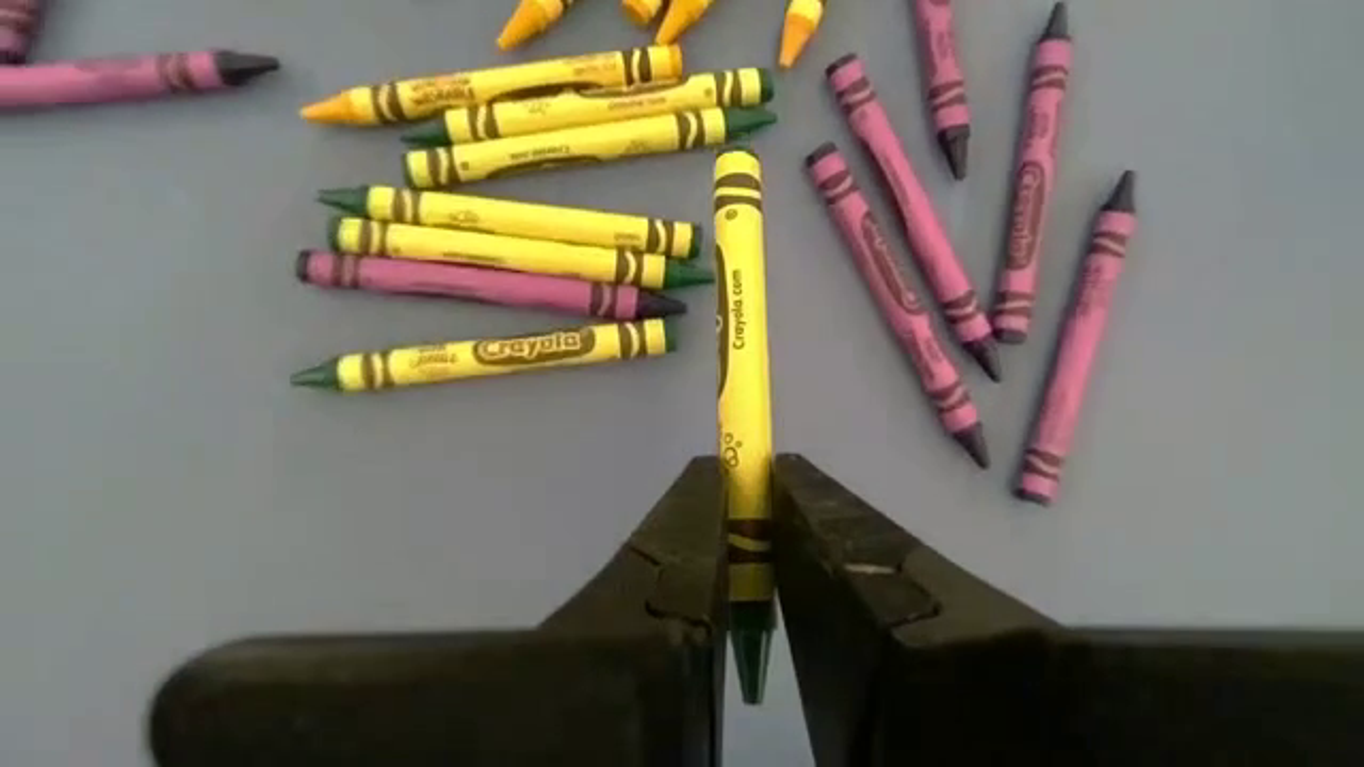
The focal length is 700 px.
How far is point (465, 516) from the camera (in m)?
0.171
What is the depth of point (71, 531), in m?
0.162
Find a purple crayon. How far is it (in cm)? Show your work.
Pixel: (1081, 333)
Opposite edges: (1032, 502), (1130, 171)
Size in pixels = sqrt((1130 - 1032)^2 + (502 - 171)^2) = 345 px
Real size: about 9.2 cm
Depth = focal length * real size / size in pixels = 700 * 9.2 / 345 = 18.7 cm
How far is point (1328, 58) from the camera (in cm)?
19.4
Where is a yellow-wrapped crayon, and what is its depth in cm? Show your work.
Pixel: (736, 86)
Opposite edges: (415, 130), (772, 83)
Size in pixels = sqrt((772 - 415)^2 + (130 - 83)^2) = 360 px
Real size: about 8.8 cm
Depth = focal length * real size / size in pixels = 700 * 8.8 / 360 = 17.1 cm
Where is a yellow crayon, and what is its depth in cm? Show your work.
Pixel: (406, 99)
Opposite edges: (301, 115), (681, 61)
Size in pixels = sqrt((681 - 301)^2 + (115 - 61)^2) = 384 px
Real size: about 9.1 cm
Depth = focal length * real size / size in pixels = 700 * 9.1 / 384 = 16.6 cm
